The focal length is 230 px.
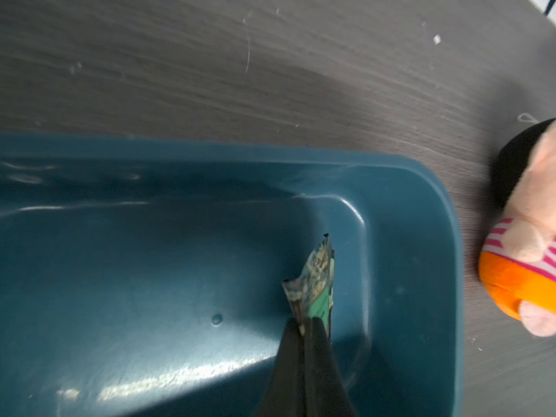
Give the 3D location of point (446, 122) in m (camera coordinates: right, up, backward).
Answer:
(0.157, 0.075, -0.203)

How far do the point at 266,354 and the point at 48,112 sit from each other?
15.7 centimetres

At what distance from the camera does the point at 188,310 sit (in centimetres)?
12.9

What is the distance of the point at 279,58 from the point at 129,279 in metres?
0.143

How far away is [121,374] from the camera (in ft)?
0.397

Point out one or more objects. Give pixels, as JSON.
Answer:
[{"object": "green-labelled tea bag", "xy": [315, 285]}]

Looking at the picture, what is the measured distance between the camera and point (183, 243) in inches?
4.98

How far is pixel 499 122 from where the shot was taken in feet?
0.766

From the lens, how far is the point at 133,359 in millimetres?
122

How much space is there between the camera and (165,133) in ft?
0.411

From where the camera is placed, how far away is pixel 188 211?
12.6 centimetres

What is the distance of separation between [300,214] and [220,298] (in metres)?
0.065

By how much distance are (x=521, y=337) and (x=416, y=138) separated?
0.933 ft

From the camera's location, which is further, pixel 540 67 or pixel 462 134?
pixel 540 67

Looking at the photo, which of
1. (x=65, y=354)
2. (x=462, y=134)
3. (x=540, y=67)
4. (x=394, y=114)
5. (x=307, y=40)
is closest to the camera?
(x=65, y=354)

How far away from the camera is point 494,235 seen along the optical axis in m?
0.207

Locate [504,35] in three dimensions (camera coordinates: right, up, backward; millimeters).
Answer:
(250, 180, -232)
